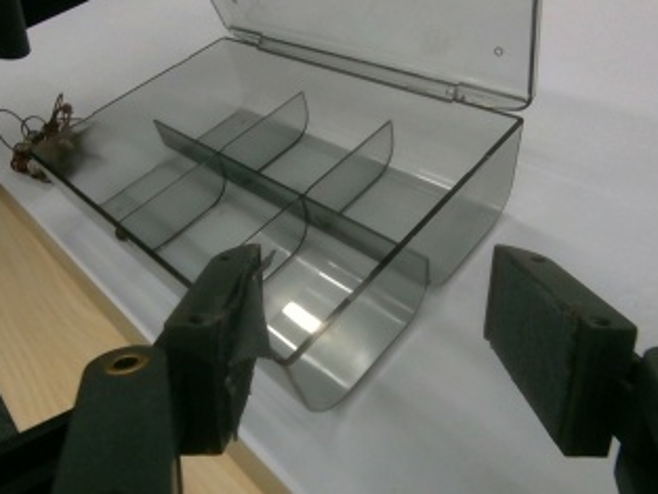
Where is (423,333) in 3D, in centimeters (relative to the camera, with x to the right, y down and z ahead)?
(3.4, 3.1, 16.5)

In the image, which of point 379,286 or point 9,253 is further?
point 9,253

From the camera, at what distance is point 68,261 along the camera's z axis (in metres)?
0.232

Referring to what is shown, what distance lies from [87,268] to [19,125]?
0.187 m

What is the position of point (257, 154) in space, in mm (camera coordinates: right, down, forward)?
(-37, -48, 237)

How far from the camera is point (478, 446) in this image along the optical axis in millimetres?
137

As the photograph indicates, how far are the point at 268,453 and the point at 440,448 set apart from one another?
0.180ft

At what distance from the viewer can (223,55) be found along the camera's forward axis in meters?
0.263

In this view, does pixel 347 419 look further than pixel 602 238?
No

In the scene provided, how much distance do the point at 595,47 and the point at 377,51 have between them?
14.9 centimetres

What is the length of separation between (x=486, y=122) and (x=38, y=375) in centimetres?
22.2

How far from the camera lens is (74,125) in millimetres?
221

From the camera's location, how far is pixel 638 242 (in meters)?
0.173

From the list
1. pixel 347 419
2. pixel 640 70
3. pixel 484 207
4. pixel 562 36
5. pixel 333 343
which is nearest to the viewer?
pixel 333 343

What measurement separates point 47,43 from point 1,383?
1.201ft

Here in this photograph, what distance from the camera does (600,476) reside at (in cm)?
12.6

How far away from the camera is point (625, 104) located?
22.5cm

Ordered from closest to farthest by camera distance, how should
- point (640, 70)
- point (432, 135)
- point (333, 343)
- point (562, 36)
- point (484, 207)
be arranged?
1. point (333, 343)
2. point (484, 207)
3. point (432, 135)
4. point (640, 70)
5. point (562, 36)

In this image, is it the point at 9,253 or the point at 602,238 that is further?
the point at 9,253

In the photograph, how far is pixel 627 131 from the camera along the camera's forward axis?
0.212m

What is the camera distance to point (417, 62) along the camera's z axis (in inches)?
7.49

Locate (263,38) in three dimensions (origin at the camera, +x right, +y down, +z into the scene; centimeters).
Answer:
(-3.5, -11.3, 24.6)

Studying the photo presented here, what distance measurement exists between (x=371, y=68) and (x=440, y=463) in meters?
0.165
